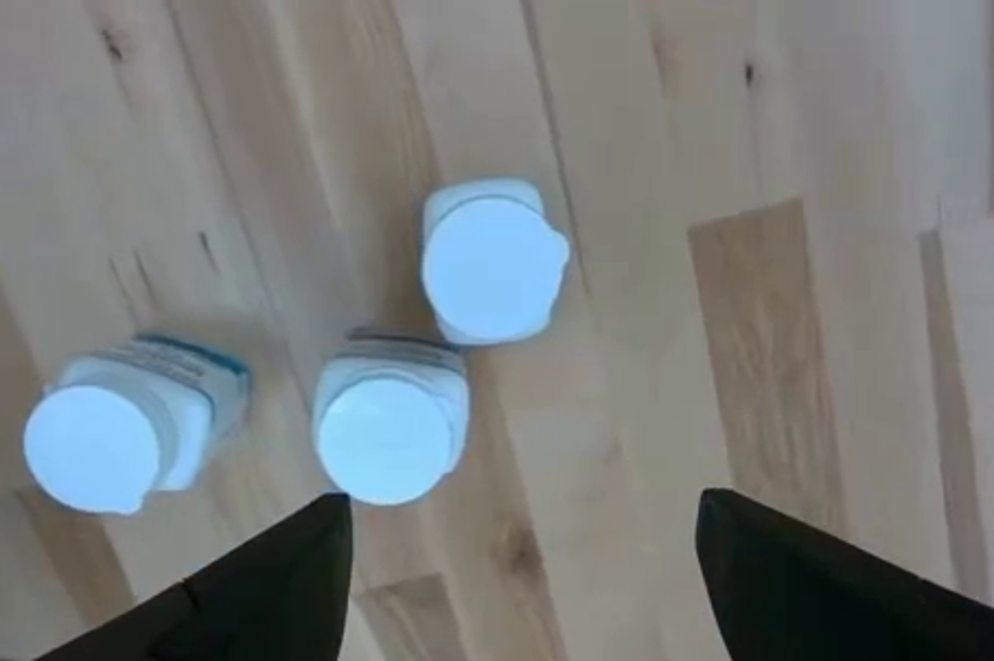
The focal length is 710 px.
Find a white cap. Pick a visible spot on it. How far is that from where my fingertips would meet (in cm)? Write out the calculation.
Where the fingertips would meet: at (526, 525), depth ≈ 11.0 cm
White cap: at (382, 427), depth ≈ 20.5 cm
Ahead = object depth − fingertip depth = 20.5 − 11.0 = 9.5 cm
Right of the fingertips ≈ -3.3 cm
Down from the fingertips ≈ -1.1 cm
Distance = √(ahead² + right² + down²) = √(9.5² + (-3.3)² + (-1.1)²) = 10.1 cm
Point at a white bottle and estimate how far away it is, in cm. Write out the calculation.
Pixel: (139, 412)
Opposite edges: (71, 364), (198, 474)
Apparent size = √((198 − 71)² + (474 − 364)²) = 168 px
Actual size ≈ 5.2 cm
Depth = focal length × actual size / apparent size = 710 × 5.2 / 168 = 22.0 cm
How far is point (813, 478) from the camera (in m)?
0.304
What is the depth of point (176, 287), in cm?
27.6
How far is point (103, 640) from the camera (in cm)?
6.3
